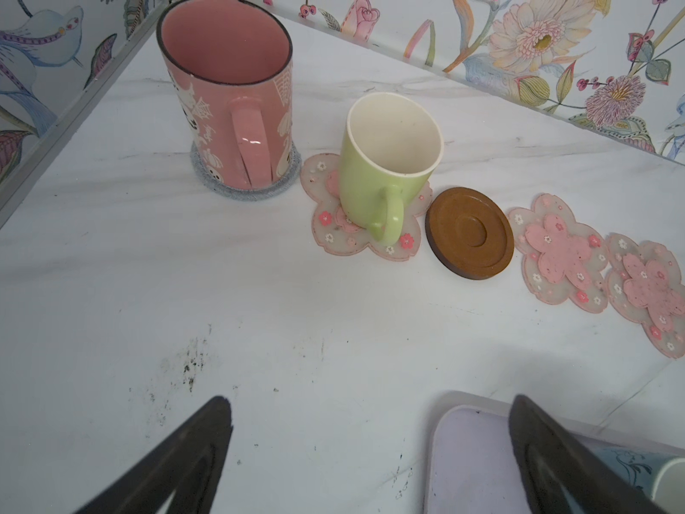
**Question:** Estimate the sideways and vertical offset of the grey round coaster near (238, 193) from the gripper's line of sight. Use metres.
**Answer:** It needs 0.129 meters to the left and 0.005 meters up.

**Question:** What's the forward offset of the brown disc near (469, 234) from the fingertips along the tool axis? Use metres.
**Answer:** It's 0.247 meters.

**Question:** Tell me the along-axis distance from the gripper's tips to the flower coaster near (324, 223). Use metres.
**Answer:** Around 0.221 meters forward.

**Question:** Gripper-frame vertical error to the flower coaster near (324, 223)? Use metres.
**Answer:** The up/down move of the end effector in its own frame that lines it up with the flower coaster near (324, 223) is 0.025 meters down.

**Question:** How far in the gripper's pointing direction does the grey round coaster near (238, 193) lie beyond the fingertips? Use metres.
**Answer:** About 0.223 meters, forward only.

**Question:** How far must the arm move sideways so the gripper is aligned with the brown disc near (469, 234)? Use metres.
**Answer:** 0.120 meters to the right, approximately.

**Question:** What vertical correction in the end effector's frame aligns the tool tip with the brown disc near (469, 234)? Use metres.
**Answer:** The up/down offset of the brown disc near (469, 234) from the tool axis, in the gripper's own frame, is 0.048 meters down.

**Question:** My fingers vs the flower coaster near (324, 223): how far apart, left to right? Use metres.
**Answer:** Should be 0.045 meters to the left.

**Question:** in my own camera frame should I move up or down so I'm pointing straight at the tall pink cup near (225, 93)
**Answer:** Shift up, then it points at the tall pink cup near (225, 93).

